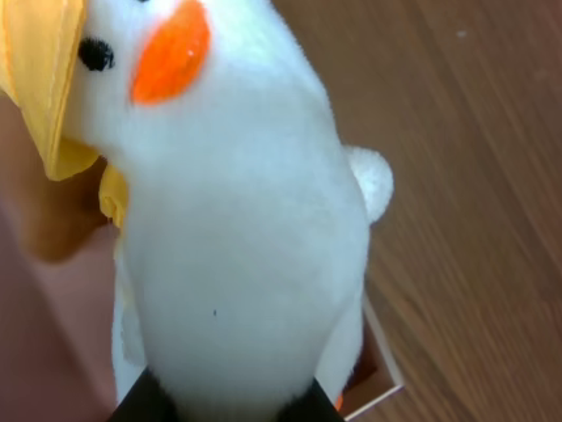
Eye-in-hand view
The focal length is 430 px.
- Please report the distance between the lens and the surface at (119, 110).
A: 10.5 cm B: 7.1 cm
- B: 7.1 cm
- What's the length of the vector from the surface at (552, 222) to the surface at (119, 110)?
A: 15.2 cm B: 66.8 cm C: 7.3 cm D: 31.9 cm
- D: 31.9 cm
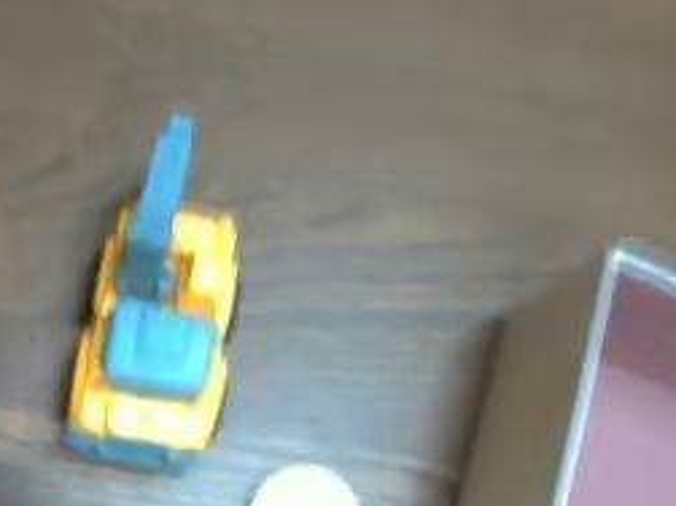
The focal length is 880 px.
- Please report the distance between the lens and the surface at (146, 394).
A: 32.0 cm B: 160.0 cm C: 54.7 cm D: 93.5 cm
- A: 32.0 cm
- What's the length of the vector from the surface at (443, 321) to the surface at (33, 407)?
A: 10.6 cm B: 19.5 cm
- B: 19.5 cm
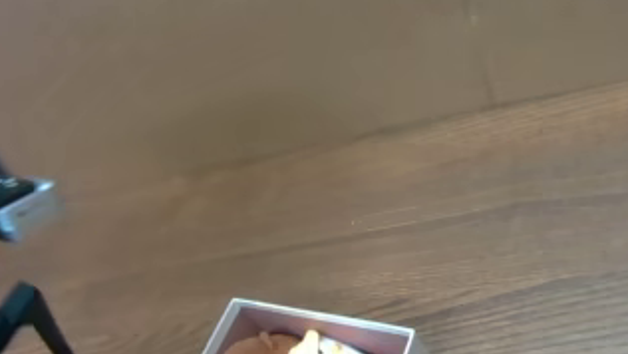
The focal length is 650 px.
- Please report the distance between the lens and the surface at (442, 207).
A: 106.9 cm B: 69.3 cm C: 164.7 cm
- B: 69.3 cm
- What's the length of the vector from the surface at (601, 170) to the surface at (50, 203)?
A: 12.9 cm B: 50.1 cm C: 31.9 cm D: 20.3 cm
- B: 50.1 cm
